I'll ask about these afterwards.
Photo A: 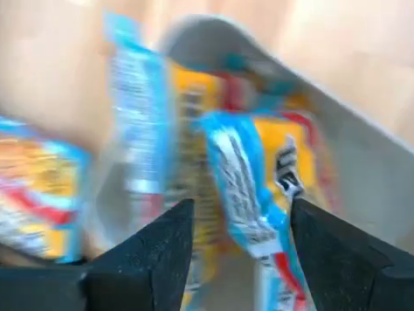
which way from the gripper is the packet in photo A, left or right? Left
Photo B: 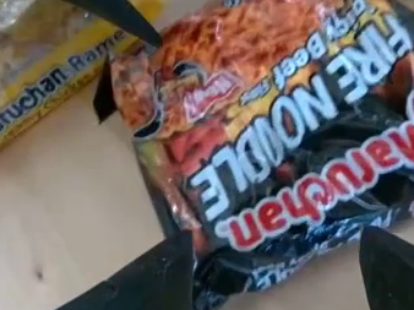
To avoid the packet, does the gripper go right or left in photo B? Left
